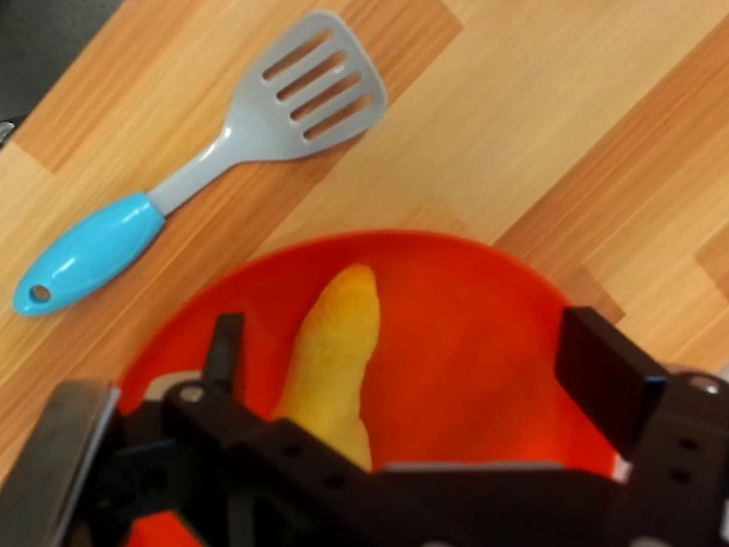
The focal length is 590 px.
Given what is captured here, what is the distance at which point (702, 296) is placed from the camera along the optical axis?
24.3 centimetres

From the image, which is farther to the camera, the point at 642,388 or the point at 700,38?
the point at 700,38

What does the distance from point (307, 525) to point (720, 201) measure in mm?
210

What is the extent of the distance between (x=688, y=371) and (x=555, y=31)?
0.377ft

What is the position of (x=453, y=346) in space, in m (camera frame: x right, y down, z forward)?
(0.032, 0.026, 0.219)

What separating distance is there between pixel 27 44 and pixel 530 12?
2.149 ft

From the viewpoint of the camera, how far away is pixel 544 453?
224 mm

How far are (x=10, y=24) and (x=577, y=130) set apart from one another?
67.7cm

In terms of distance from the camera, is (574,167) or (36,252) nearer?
(36,252)

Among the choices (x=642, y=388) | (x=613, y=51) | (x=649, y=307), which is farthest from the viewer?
(x=649, y=307)

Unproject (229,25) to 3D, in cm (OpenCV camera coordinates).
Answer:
(-4.0, -7.3, 17.2)

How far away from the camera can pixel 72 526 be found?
82 millimetres

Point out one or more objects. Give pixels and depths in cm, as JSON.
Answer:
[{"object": "elongated yellow-orange carrot plushie", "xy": [337, 356], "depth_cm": 18.9}, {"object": "round orange-red plastic plate", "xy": [467, 356], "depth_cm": 22.0}]

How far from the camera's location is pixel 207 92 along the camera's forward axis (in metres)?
0.177

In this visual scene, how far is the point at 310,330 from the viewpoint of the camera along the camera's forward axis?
19.4 centimetres

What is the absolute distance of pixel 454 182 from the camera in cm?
20.5

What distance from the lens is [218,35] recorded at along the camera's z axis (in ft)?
0.565

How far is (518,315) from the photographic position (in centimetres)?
21.3
